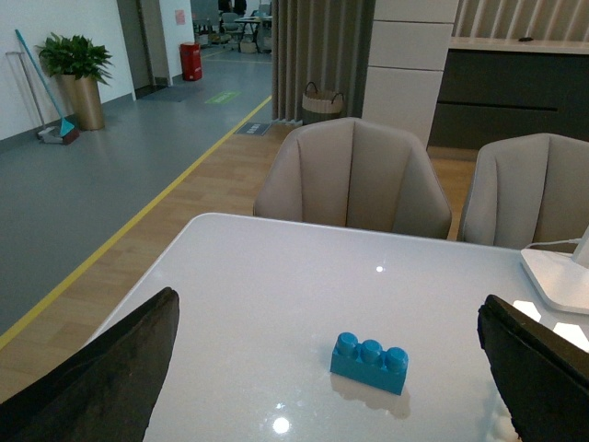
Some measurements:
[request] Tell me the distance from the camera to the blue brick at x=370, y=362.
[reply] 44.8 centimetres.
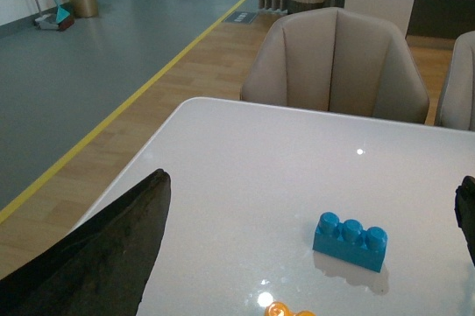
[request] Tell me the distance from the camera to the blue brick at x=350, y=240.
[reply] 44.7 centimetres.
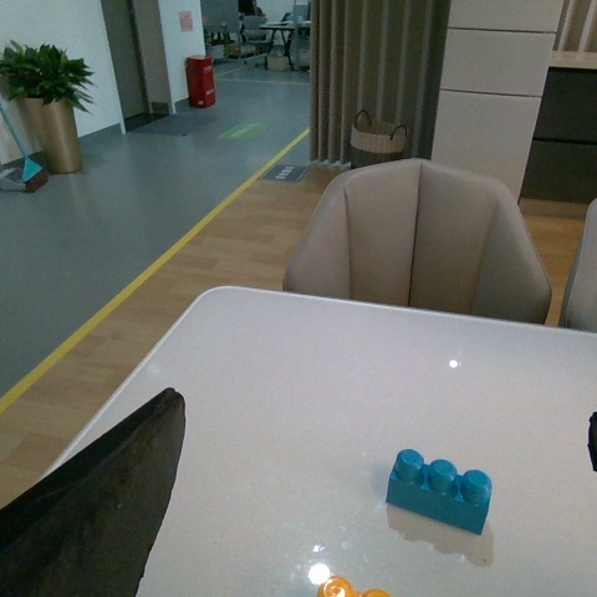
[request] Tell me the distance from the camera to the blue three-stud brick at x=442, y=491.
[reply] 44.9 centimetres.
